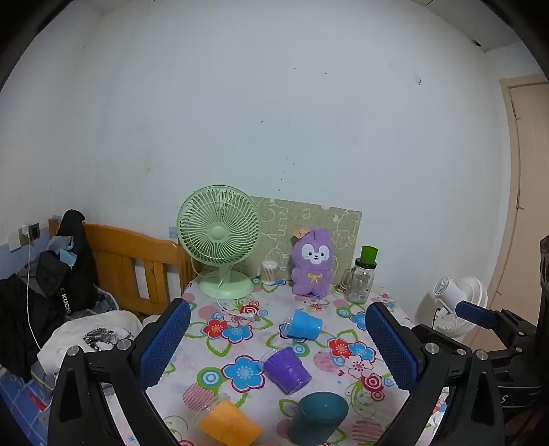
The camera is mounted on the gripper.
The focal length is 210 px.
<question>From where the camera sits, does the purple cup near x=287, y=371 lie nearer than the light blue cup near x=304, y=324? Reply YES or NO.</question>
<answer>YES</answer>
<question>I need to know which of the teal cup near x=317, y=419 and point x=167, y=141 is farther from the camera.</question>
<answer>point x=167, y=141</answer>
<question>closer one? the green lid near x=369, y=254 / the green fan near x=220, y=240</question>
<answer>the green fan</answer>
